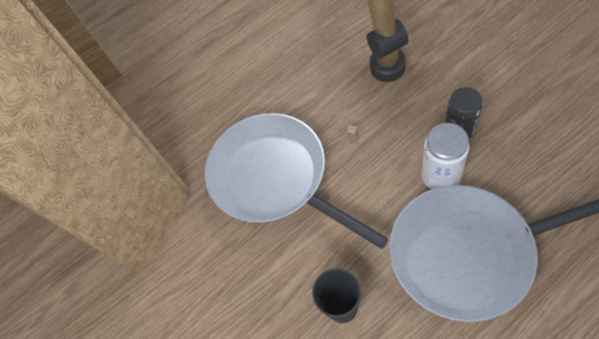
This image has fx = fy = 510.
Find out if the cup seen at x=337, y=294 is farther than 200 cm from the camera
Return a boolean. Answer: false
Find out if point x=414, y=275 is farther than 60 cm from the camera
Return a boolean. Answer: true
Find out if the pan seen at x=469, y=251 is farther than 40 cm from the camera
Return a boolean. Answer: true
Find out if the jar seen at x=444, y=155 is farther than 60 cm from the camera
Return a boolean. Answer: true
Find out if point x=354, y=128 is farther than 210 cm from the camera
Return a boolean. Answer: false
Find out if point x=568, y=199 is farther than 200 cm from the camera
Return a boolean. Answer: false
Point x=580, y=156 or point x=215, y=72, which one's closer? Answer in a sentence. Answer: Point x=580, y=156 is closest.
